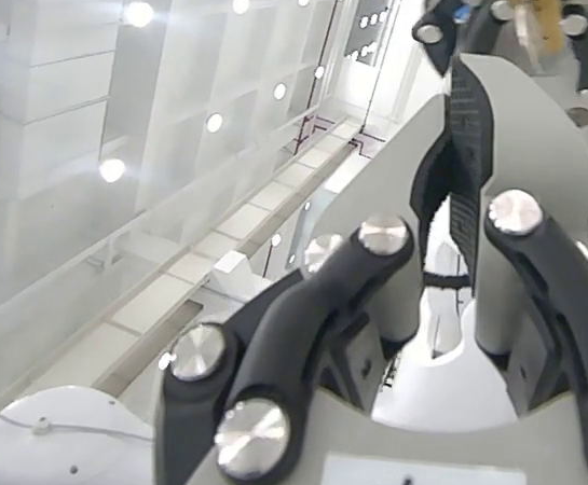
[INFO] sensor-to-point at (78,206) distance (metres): 5.48
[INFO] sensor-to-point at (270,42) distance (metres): 6.50
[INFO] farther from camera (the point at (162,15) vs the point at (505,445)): point at (162,15)
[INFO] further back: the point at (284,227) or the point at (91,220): point at (284,227)
